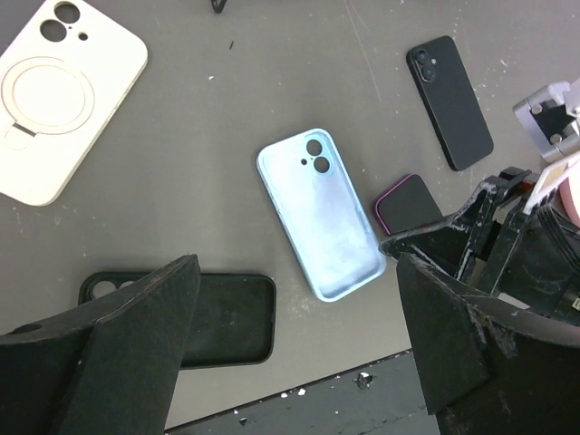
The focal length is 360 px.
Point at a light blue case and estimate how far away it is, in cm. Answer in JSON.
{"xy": [333, 239], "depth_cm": 34.0}
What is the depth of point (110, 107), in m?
0.27
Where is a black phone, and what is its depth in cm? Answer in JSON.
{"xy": [405, 207], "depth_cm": 37.2}
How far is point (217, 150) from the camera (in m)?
0.30
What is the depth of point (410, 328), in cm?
13.1
